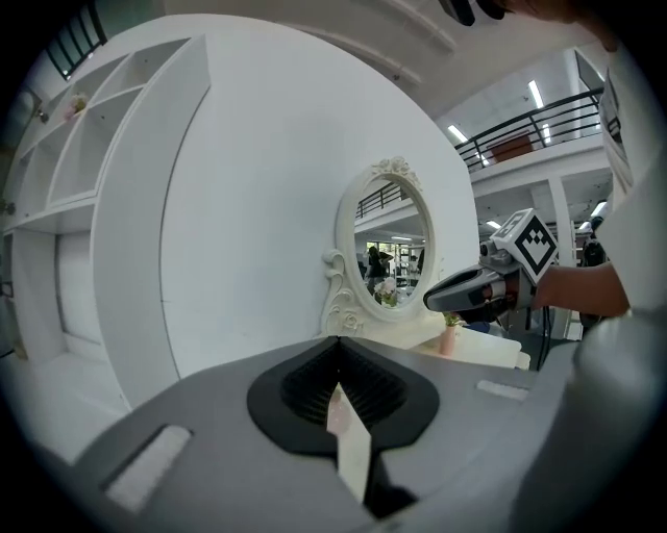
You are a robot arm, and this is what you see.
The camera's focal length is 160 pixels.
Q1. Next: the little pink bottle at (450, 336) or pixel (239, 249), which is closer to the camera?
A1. pixel (239, 249)

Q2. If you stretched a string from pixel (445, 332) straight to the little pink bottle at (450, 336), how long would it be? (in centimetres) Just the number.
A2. 2.9

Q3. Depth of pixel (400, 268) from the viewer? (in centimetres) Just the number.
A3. 68.3

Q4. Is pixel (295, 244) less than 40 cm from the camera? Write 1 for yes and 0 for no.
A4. 0

